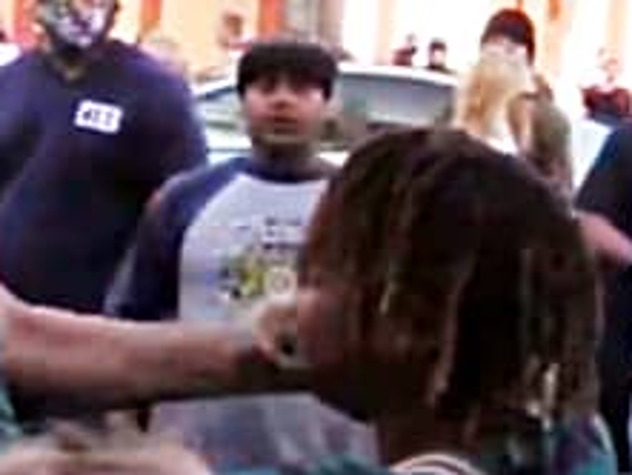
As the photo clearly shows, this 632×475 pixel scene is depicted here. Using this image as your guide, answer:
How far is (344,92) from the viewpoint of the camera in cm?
1257

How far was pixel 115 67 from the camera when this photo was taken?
7645mm

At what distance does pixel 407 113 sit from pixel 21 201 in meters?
5.06

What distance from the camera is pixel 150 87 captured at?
24.9 feet

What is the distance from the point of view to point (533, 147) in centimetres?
757

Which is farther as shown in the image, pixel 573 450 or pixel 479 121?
pixel 479 121

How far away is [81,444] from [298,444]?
9.17ft

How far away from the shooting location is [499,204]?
281 centimetres

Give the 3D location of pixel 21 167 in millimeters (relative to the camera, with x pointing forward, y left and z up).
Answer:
(7624, 774, 185)

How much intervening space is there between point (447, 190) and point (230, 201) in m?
3.47

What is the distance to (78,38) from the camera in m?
7.72

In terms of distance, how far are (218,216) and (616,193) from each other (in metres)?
1.86

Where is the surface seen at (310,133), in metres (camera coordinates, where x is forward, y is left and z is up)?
(6.52, 0.01, 0.23)

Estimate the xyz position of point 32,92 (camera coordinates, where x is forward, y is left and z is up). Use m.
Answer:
(7.65, 0.75, 0.38)

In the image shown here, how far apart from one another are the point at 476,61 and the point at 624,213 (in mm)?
642

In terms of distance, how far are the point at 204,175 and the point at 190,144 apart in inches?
48.2

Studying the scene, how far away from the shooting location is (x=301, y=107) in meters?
6.50

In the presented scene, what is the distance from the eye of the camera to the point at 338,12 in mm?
32820

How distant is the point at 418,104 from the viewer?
12717 millimetres
